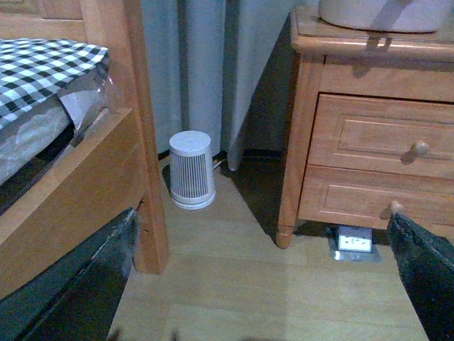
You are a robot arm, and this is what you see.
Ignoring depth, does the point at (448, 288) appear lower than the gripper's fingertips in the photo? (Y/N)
Y.

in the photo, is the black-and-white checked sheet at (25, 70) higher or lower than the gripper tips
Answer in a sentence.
The black-and-white checked sheet at (25, 70) is higher in the photo.

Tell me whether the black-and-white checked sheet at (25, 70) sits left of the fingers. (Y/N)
Y.

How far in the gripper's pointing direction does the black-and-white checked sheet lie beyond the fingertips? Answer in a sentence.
To be level with the black-and-white checked sheet, the gripper must still advance 238 millimeters.

